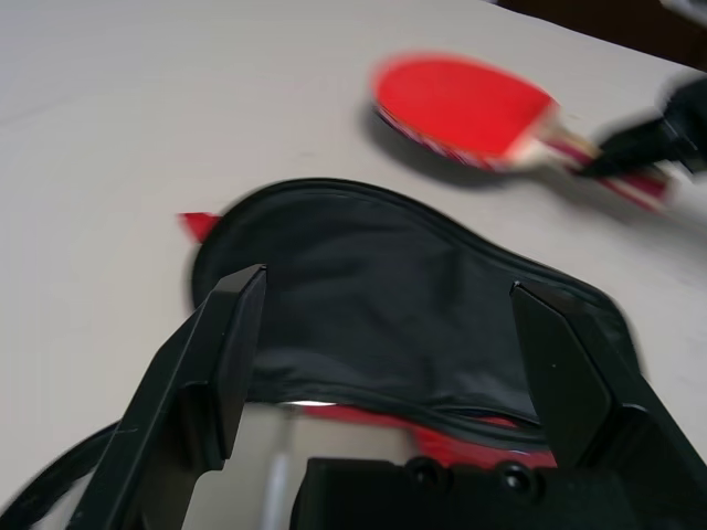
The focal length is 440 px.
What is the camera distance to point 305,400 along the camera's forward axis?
0.738ft

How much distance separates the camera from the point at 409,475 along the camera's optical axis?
0.197 feet

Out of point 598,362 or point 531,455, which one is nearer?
point 598,362

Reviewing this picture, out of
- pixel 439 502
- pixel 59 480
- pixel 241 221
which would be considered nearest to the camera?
pixel 439 502

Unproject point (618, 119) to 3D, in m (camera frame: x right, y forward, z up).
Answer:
(0.281, 0.460, 0.157)

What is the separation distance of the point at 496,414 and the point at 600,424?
0.531 ft

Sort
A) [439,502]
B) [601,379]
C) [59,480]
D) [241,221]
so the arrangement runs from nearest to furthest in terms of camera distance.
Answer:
1. [439,502]
2. [601,379]
3. [59,480]
4. [241,221]

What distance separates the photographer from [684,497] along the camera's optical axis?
0.068 meters

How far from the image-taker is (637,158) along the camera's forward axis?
0.328 meters

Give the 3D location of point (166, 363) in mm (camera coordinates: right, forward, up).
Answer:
(-35, 82, -18)

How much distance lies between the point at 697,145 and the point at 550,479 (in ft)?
1.119

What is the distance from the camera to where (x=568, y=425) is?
91 millimetres

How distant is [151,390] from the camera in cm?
7.6

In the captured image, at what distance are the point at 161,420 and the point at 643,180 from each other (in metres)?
0.388

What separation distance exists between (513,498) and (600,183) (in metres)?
0.366

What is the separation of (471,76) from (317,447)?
1.235 feet

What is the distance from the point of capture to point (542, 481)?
60mm

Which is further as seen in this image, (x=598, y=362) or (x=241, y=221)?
(x=241, y=221)

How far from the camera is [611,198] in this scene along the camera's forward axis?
1.217 ft

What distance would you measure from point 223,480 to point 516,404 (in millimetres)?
154

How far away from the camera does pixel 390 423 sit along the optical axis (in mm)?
225

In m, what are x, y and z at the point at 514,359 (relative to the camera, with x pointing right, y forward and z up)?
(0.094, 0.255, -0.054)
